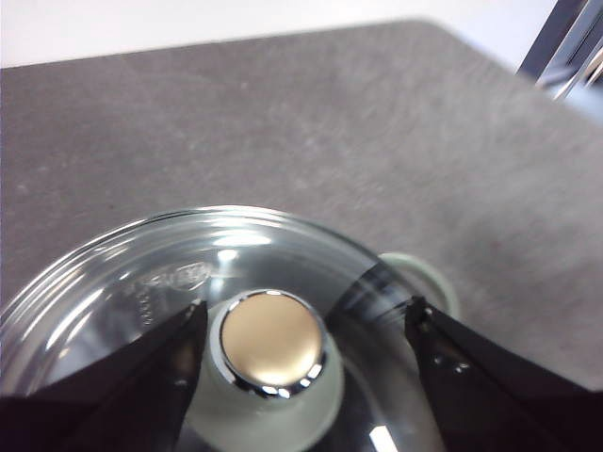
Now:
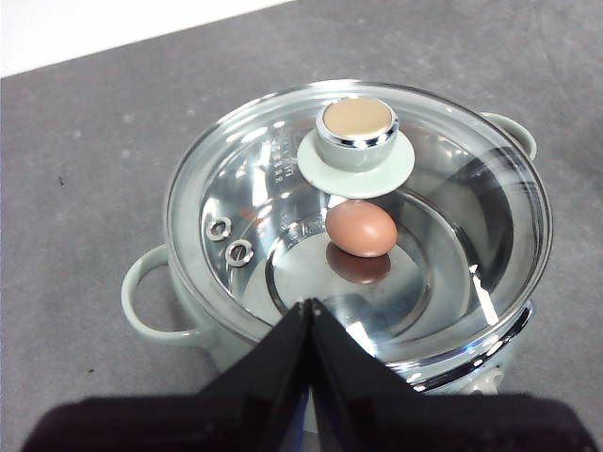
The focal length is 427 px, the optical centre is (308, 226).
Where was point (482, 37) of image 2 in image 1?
[368, 119]
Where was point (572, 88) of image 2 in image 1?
[452, 185]
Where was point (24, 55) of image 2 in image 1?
out of view
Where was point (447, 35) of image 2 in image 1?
[333, 113]
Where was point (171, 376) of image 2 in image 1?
out of view
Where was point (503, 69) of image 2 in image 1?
[389, 158]
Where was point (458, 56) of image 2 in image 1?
[346, 140]
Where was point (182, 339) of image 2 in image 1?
out of view
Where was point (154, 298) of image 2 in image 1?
out of view
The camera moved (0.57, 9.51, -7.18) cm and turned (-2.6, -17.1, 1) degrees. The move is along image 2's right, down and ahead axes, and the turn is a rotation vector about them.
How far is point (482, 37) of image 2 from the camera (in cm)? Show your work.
Match in image 1: (368, 119)
Lens distortion: small
With the camera's turn undone = (368, 119) rotated by (2.6, 17.1, -1) degrees = (507, 85)
Parallax in y = 85 − 37 = 48 px
Pixels from centre = 85 − 226 = -141 px
Depth = (focal length × move down − pixels from centre × move ahead) / parallax = (427 × 9.51 − (-141) × (-7.18)) / 48 = (4060.77 − 1012.38) / 48 = 3048.39 / 48 = 63.5 cm
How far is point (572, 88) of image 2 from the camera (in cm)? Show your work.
Match in image 1: (452, 185)
Lens distortion: small
With the camera's turn undone = (452, 185) rotated by (2.6, 17.1, -1) degrees = (616, 152)
Parallax in y = 152 − 88 = 64 px
Pixels from centre = 152 − 226 = -74 px
Depth = (focal length × move down − pixels from centre × move ahead) / parallax = (427 × 9.51 − (-74) × (-7.18)) / 64 = (4060.77 − 531.32) / 64 = 3529.45 / 64 = 55.1 cm
